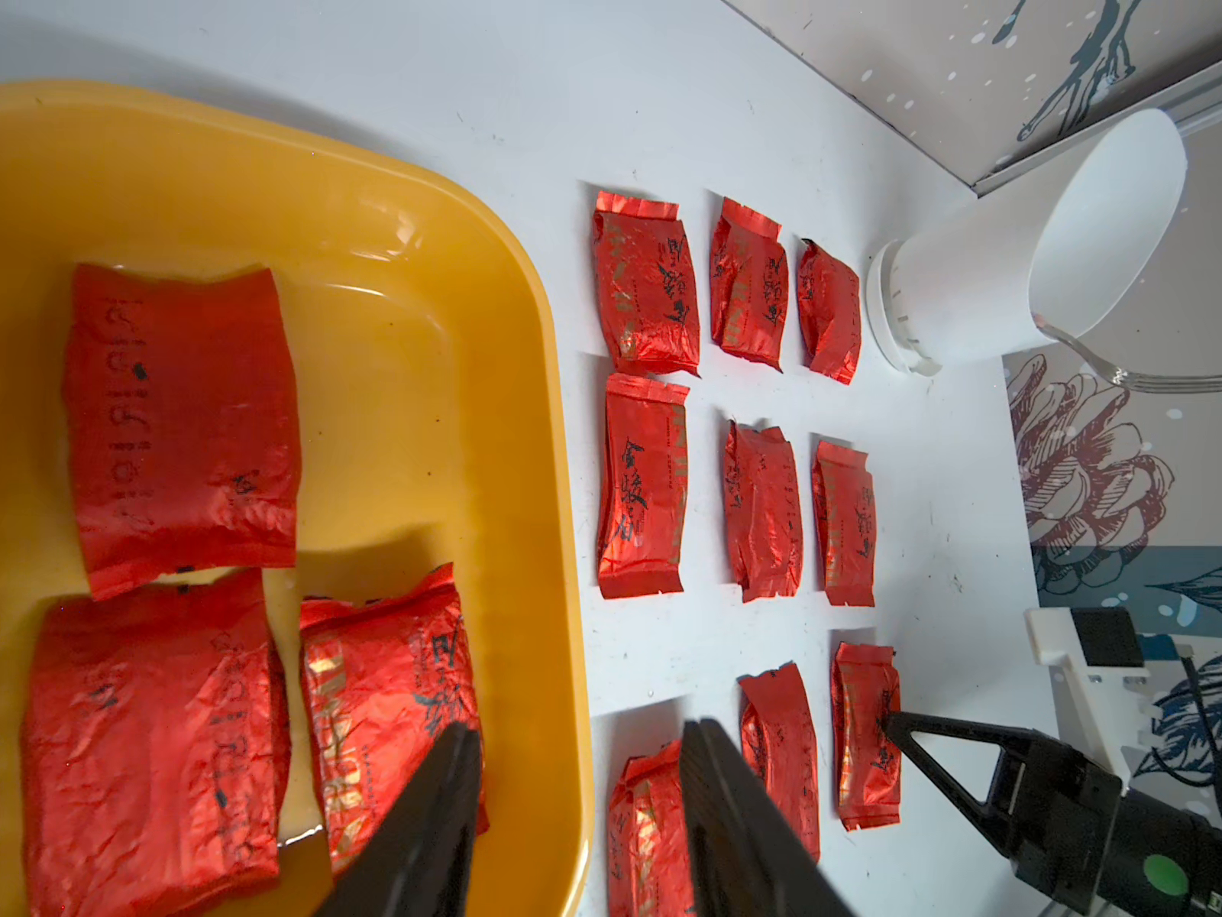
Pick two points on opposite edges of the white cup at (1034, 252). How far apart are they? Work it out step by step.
Real span ~ 12.2 cm
Edges: (1000, 187), (1078, 334)
Span in the image = sqrt((1078 - 1000)**2 + (334 - 187)**2) = 166 px
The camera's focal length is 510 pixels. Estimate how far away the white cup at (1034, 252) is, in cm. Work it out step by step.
Depth = focal length * real span / span in the image = 510 * 12.2 / 166 = 37.5 cm
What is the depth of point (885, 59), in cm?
51.1
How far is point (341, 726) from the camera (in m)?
0.17
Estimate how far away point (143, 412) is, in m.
0.15
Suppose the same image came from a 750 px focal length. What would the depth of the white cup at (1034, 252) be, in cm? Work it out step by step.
Depth = focal length * real span / span in the image = 750 * 12.2 / 166 = 55.1 cm
